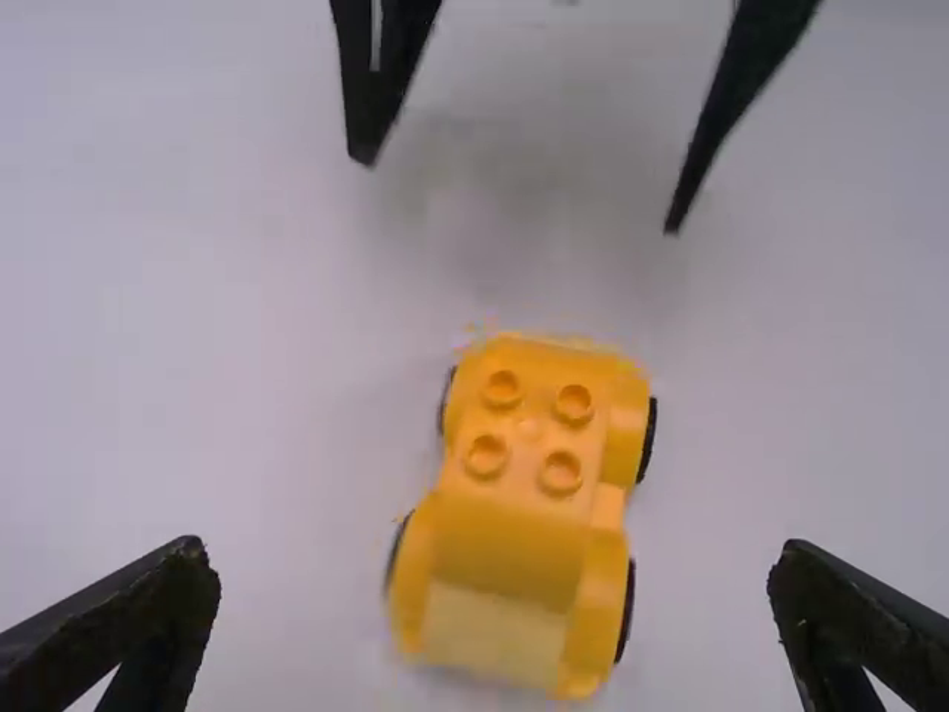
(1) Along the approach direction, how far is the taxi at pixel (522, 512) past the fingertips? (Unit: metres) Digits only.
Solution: 0.030
